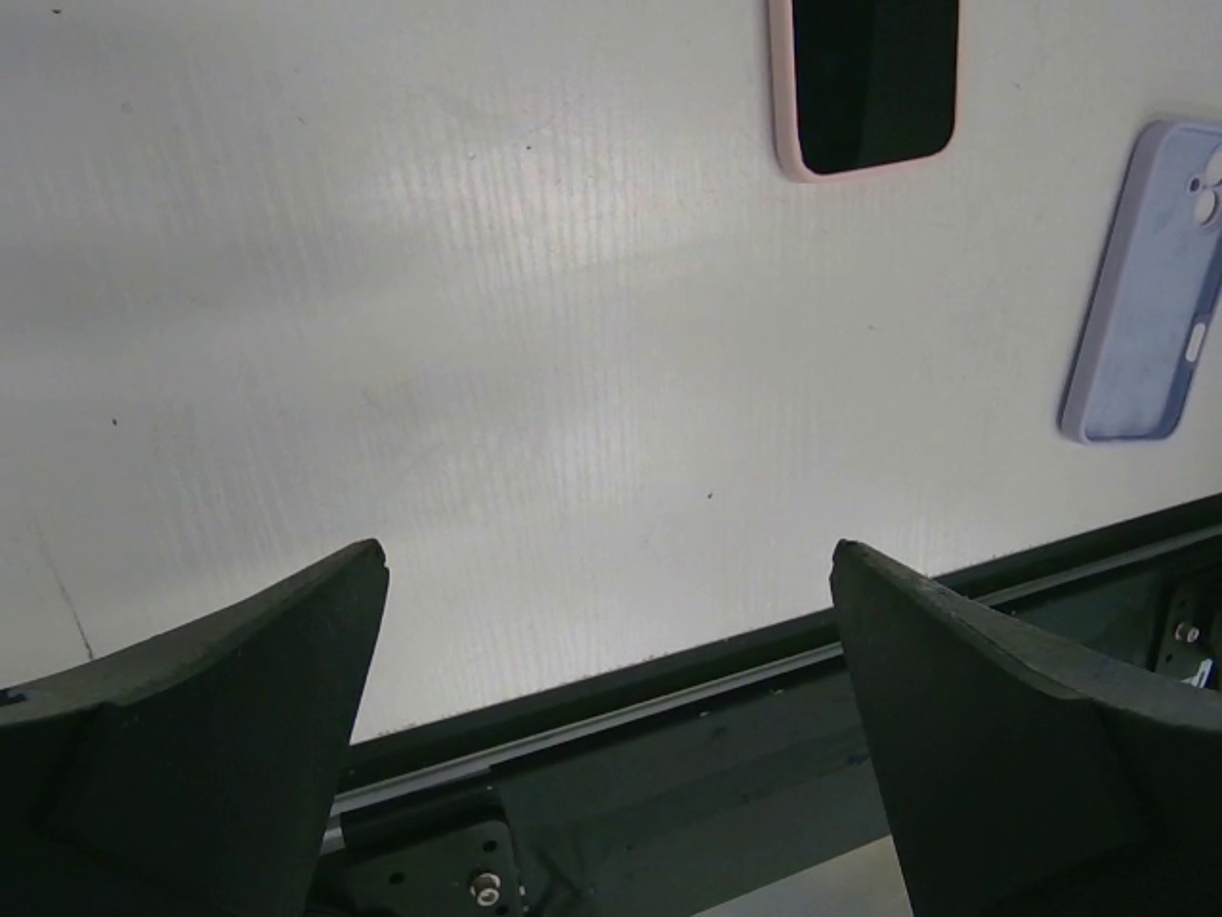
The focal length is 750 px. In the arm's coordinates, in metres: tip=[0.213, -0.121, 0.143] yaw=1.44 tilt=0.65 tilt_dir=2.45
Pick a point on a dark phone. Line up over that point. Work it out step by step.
Dark phone: at (875, 62)
Going straight down, the gripper lands at: (473, 402)
Gap right in the picture ≈ 0.146 m
Gap up in the picture ≈ 0.113 m
Picture right, in the arm's axes = (cos(yaw), sin(yaw)) = (cos(1.44), sin(1.44)) = (0.130, 0.991)
Picture up, in the arm's axes = (-sin(yaw), cos(yaw)) = (-0.991, 0.130)
Move = gap right · picture right + gap up · picture up = 0.146 · (0.130, 0.991) + 0.113 · (-0.991, 0.130) = (-0.093, 0.159) m
Target = tip + move = (0.213, -0.121) + (-0.093, 0.159) = (0.120, 0.038) m
Distance to move = √((-0.093)² + 0.159²) = 0.184 m
Lined up to begin with (within 0.02 m)? 0.184 ≥ 0.02, so no
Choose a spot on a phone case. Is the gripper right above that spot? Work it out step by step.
Phone case: at (1159, 272)
Going straight down, the gripper lands at: (473, 402)
Gap right in the picture ≈ 0.337 m
Gap up in the picture ≈ 0.033 m
Picture right, in the arm's axes = (cos(yaw), sin(yaw)) = (cos(1.44), sin(1.44)) = (0.130, 0.991)
Picture up, in the arm's axes = (-sin(yaw), cos(yaw)) = (-0.991, 0.130)
Move = gap right · picture right + gap up · picture up = 0.337 · (0.130, 0.991) + 0.033 · (-0.991, 0.130) = (0.011, 0.338) m
Target = tip + move = (0.213, -0.121) + (0.011, 0.338) = (0.224, 0.217) m
Distance to move = √(0.011² + 0.338²) = 0.338 m
Lined up (within 0.02 m)? 0.338 ≥ 0.02, so no
